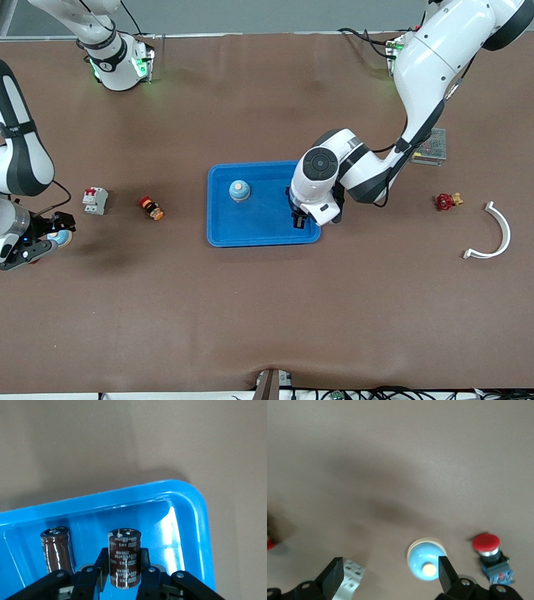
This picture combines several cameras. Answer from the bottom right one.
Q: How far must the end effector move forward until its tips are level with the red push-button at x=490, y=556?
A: Roughly 0.063m ahead of the tips.
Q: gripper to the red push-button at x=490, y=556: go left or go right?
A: I'm going with right.
